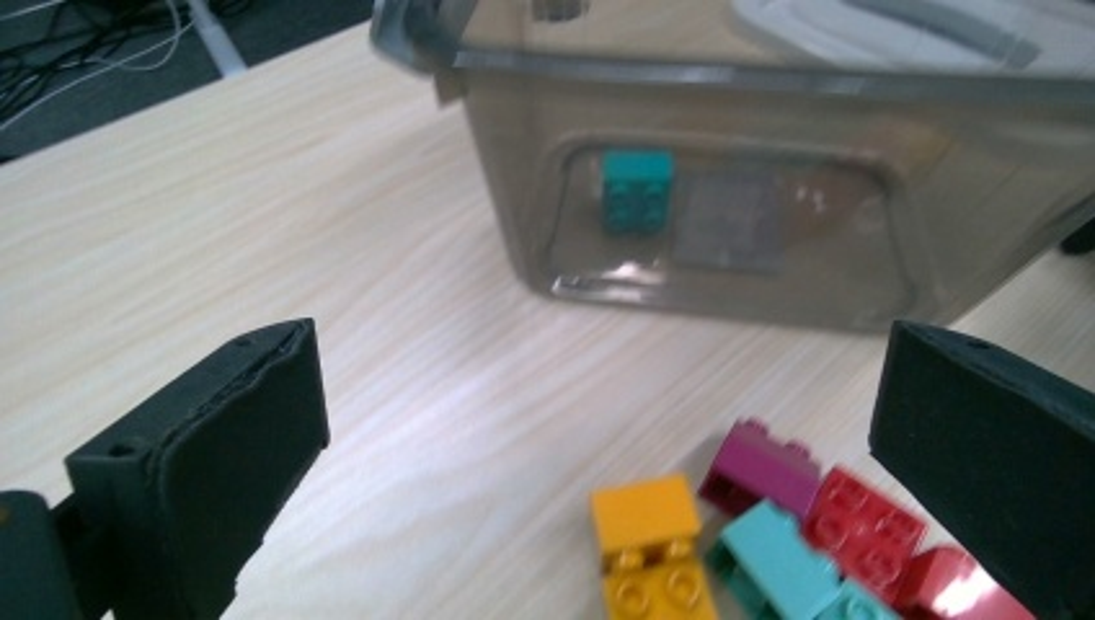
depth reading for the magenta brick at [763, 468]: 179 millimetres
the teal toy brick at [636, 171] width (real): 22 millimetres
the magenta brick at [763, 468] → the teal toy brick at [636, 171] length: 104 millimetres
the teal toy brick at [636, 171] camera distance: 180 millimetres
